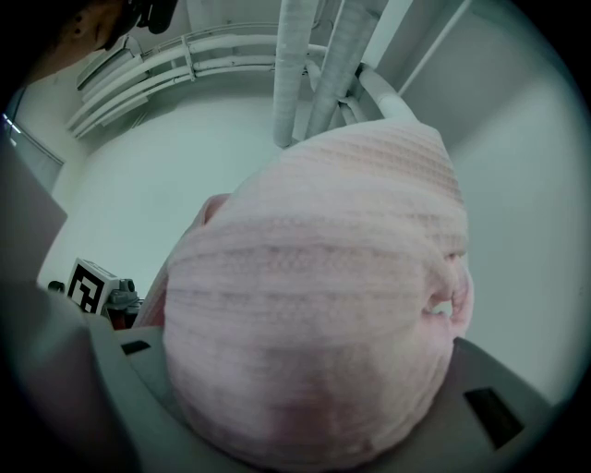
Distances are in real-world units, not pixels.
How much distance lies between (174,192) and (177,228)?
8.90 inches

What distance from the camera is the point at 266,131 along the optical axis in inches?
31.52

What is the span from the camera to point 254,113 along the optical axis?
0.83 meters

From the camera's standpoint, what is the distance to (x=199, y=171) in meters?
0.67

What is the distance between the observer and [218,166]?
0.70 m

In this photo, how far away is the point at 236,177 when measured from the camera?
2.291ft

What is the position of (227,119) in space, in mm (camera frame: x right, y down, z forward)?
(-512, -857, 789)

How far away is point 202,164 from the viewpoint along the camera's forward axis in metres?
0.69

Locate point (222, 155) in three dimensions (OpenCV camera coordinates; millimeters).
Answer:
(-453, -484, 715)

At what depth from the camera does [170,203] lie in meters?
0.61

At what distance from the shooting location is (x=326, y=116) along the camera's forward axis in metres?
0.58

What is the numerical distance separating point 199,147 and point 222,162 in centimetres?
24.5

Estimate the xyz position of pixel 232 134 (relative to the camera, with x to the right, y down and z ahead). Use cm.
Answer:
(-43.2, -67.6, 76.0)

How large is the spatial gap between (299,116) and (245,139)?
17.45 inches

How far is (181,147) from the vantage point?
27.21 inches

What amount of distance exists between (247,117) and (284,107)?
0.47m

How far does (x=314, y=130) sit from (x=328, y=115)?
13.4cm
